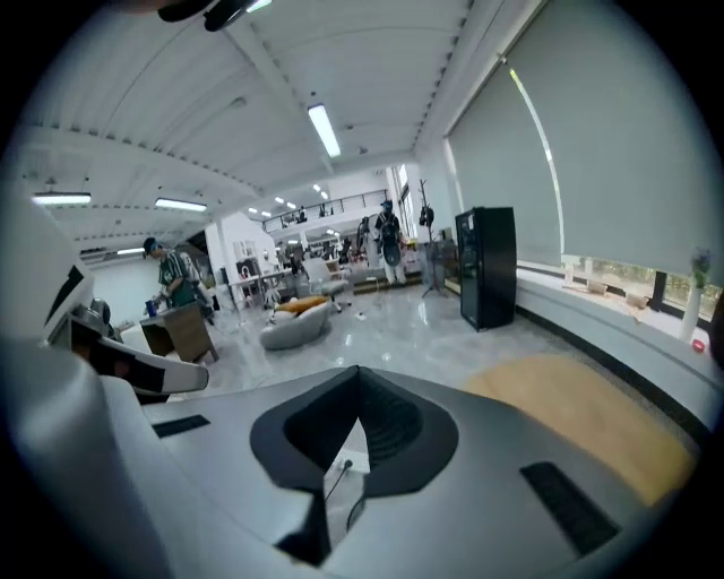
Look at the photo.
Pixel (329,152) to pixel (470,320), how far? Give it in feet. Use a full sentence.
The distance separating pixel (329,152) and pixel (470,320) is roughly 9.5 feet.
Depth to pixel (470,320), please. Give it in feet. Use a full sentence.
Pixel (470,320) sits 4.8 feet from the camera.
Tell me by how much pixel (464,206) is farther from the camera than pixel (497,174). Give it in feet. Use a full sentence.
From the viewpoint, pixel (464,206) is farther than pixel (497,174) by approximately 3.0 feet.
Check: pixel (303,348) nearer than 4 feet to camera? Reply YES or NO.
NO
